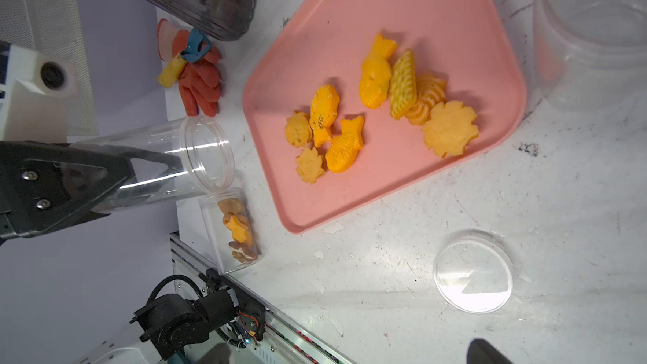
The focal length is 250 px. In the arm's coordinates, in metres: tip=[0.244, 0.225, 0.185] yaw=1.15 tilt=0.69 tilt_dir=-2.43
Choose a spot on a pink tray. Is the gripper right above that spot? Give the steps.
Pink tray: pixel (380, 182)
Spot straight below the gripper: (458, 244)
Offset right in the picture ≈ -0.083 m
Offset up in the picture ≈ 0.049 m
Picture right, in the arm's axes = (cos(yaw), sin(yaw)) = (cos(1.15), sin(1.15)) = (0.408, 0.913)
Picture up, in the arm's axes = (-sin(yaw), cos(yaw)) = (-0.913, 0.408)
Move = offset right · picture right + offset up · picture up = -0.083 · (0.408, 0.913) + 0.049 · (-0.913, 0.408) = (-0.079, -0.056) m
Target = tip + move = (0.244, 0.225) + (-0.079, -0.056) = (0.165, 0.169) m
Distance to move = √((-0.079)² + (-0.056)²) = 0.097 m
Lined up (within 0.02 m)? 0.097 ≥ 0.02, so no
